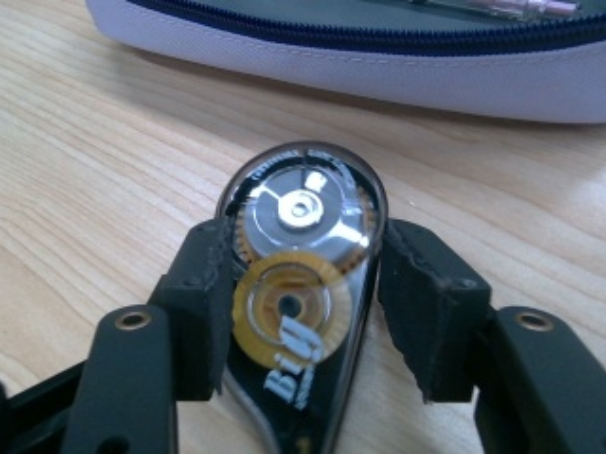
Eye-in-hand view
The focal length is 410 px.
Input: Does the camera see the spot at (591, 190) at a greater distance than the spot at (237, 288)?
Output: Yes
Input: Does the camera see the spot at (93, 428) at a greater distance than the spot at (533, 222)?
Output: No
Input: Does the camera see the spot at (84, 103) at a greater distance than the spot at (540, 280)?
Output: Yes
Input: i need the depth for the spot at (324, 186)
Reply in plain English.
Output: Looks like 0.118 m.
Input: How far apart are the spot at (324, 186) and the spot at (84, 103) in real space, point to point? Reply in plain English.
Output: That's roughly 0.122 m.
